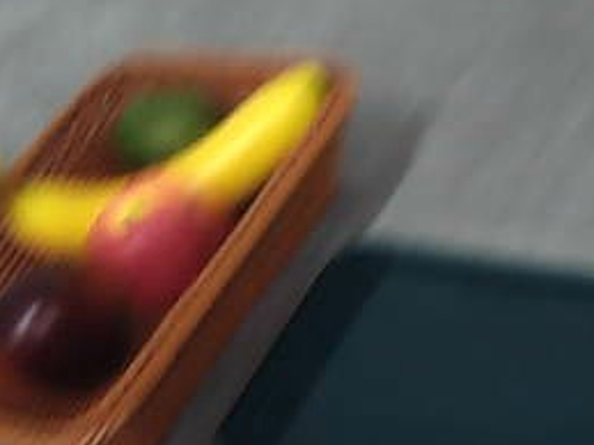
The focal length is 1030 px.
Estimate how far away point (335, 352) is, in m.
0.53
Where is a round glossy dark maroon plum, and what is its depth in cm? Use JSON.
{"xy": [65, 333], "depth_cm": 52.9}
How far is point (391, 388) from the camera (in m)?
0.51
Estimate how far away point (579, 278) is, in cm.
51.3
